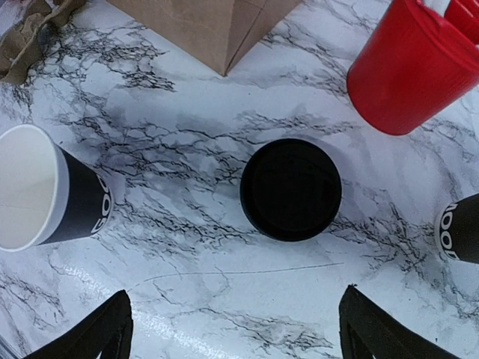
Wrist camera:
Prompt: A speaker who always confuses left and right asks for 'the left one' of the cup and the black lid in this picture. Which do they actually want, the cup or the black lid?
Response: the black lid

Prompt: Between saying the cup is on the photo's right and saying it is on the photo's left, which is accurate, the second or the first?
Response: the second

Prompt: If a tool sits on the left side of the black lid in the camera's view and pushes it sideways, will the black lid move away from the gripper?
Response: yes

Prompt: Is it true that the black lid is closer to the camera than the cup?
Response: no

